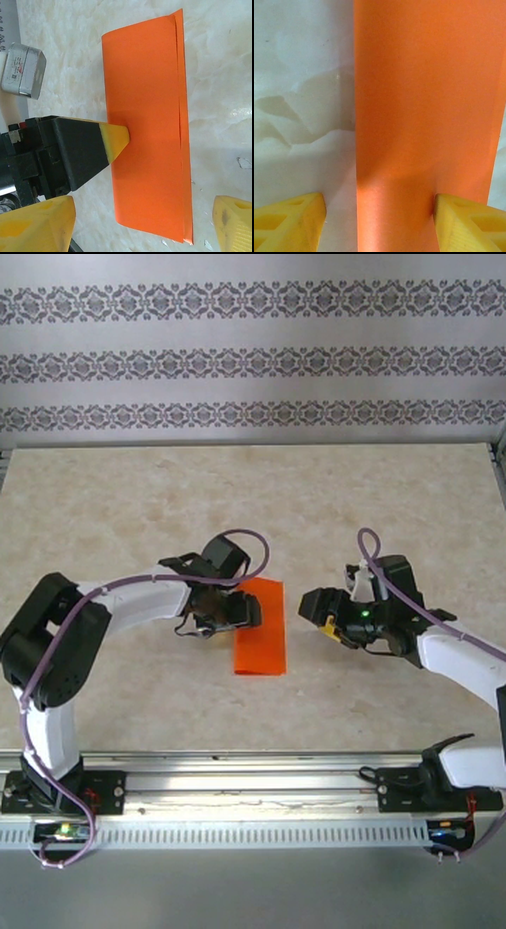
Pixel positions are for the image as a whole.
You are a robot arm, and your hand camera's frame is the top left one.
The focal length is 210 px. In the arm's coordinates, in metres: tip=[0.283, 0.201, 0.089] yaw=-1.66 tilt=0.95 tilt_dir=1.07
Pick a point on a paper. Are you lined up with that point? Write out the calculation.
Paper: at (143, 220)
Spot straight below the gripper: (233, 170)
Gap right in the image ≈ -0.091 m
Gap up in the image ≈ -0.076 m
Image right, in the arm's axes = (cos(yaw), sin(yaw)) = (cos(-1.66), sin(-1.66)) = (-0.089, -0.996)
Image up, in the arm's axes = (-sin(yaw), cos(yaw)) = (0.996, -0.089)
Move = gap right × image right + gap up × image up = -0.091 × (-0.089, -0.996) + (-0.076) × (0.996, -0.089) = (-0.068, 0.097) m
New position = tip + move = (0.283, 0.201) + (-0.068, 0.097) = (0.215, 0.298) m
Length of the move = √((-0.068)² + 0.097²) = 0.118 m
Lined up (within 0.02 m)? 0.118 ≥ 0.02, so no
